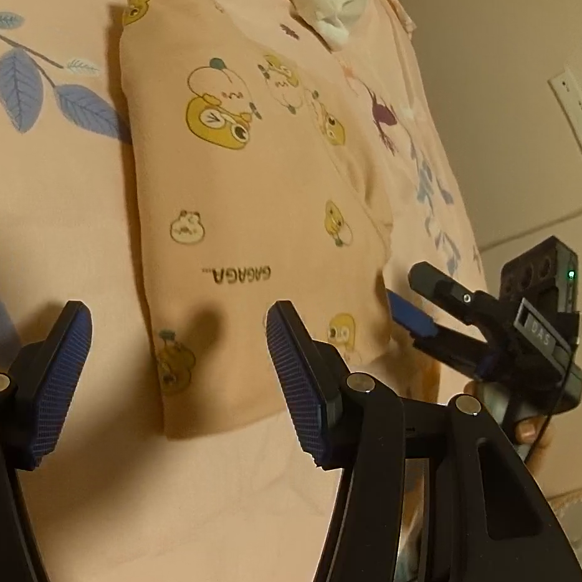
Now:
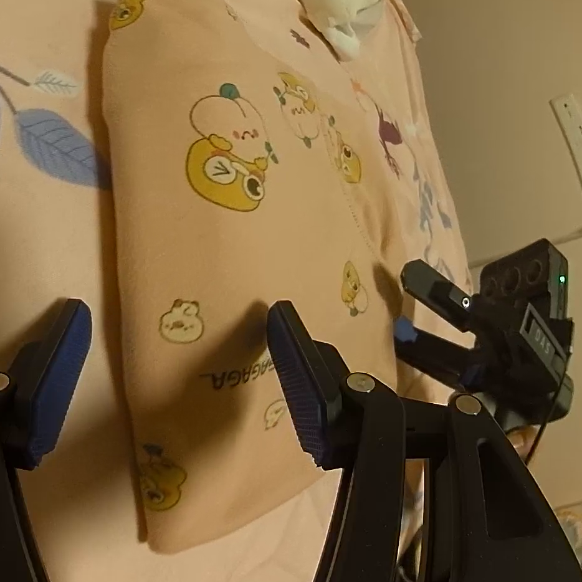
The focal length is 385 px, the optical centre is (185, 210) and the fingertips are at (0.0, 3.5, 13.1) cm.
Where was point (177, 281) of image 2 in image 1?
[182, 198]
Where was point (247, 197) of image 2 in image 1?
[234, 139]
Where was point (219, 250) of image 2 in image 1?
[214, 176]
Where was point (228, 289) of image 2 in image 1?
[224, 207]
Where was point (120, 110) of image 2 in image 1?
[134, 82]
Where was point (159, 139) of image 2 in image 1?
[165, 99]
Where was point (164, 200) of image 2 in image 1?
[169, 138]
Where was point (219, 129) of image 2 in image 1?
[210, 90]
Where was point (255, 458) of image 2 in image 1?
[257, 358]
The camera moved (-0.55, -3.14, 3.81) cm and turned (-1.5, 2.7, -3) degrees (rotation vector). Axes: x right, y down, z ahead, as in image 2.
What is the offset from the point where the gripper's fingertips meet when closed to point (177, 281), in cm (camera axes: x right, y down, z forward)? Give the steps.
Same point in image 1: (182, 198)
Lens distortion: small
With the camera's turn undone = (182, 198) rotated by (1.5, -2.7, 3) degrees = (165, 187)
Parallax in y = 187 - 281 = -94 px
Pixels from centre = 187 - 210 = -23 px
Depth = (focal length × move down - pixels from centre × move ahead) / parallax = (385 × (-3.14) - (-23) × 3.81) / (-94) = (-1208.9 - (-87.63)) / (-94) = -1121.27 / (-94) = 11.9 cm
Right of the camera = (x - centre x) × depth / focal length = (177 - 185) × 11.9 / 385 = -0.2 cm
Down from the camera = (y - centre y) × depth / focal length = (281 - 210) × 11.9 / 385 = 2.2 cm
From the fingertips = (right, down, depth) - fingertips = (-0.2, 2.2, 11.9) - (0.0, 3.5, 13.1) = (-0.2, -1.3, -1.2) cm
Would closing now pinch that exact spot? maybe
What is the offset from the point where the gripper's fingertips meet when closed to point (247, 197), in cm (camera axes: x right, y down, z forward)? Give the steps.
Same point in image 1: (234, 139)
Lens distortion: small
With the camera's turn undone = (234, 139) rotated by (1.5, -2.7, 3) degrees = (220, 131)
Parallax in y = 131 - 197 = -66 px
Pixels from centre = 131 - 210 = -79 px
Depth = (focal length × move down - pixels from centre × move ahead) / parallax = (385 × (-3.14) - (-79) × 3.81) / (-66) = (-1208.9 - (-300.99)) / (-66) = -907.91 / (-66) = 13.8 cm
Right of the camera = (x - centre x) × depth / focal length = (247 - 185) × 13.8 / 385 = 2.2 cm
Down from the camera = (y - centre y) × depth / focal length = (197 - 210) × 13.8 / 385 = -0.5 cm
From the fingertips = (right, down, depth) - fingertips = (2.2, -0.5, 13.8) - (0.0, 3.5, 13.1) = (2.2, -4.0, 0.7) cm
Would closing now pinch that exact spot? no
